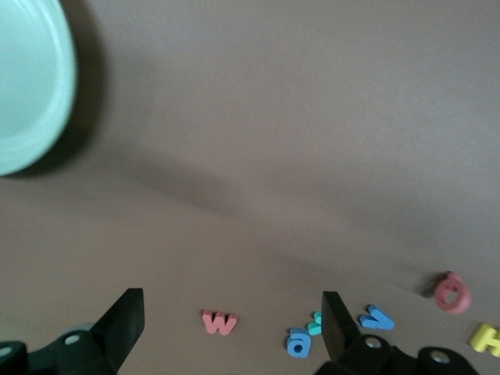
(1) What is the depth gap between the gripper fingertips and the pale mint-green plate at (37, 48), along the approach direction only?
[A] 1.9 inches
[B] 3.7 inches
Solution: [B] 3.7 inches
(2) To center the gripper on the pale mint-green plate, go left or right?
[A] right
[B] left
Solution: [B] left
